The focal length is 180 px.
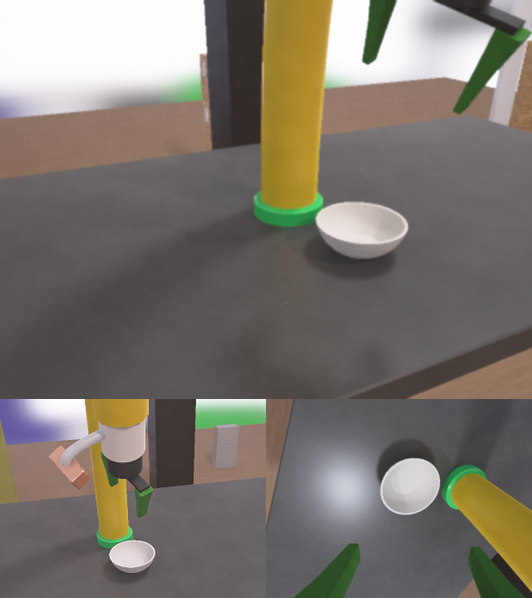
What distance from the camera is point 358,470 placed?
292 millimetres

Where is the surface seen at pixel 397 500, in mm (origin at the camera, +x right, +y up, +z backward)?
(-1, -5, -322)

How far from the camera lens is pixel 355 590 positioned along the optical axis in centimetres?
43.5

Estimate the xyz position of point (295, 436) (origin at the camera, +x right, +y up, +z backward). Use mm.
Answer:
(-126, 74, -252)

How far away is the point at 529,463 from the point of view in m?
0.379

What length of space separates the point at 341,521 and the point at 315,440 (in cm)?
13.4

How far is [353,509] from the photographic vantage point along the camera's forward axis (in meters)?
0.324

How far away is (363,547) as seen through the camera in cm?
37.3

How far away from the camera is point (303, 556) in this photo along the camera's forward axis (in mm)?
346

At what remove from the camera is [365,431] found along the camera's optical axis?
26.9cm

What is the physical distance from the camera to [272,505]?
28.6 centimetres

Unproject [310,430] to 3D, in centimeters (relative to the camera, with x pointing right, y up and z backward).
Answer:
(-10.8, 8.2, -25.3)

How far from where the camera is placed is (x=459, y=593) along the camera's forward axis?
1.977 feet

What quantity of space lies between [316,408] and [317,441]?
0.039m
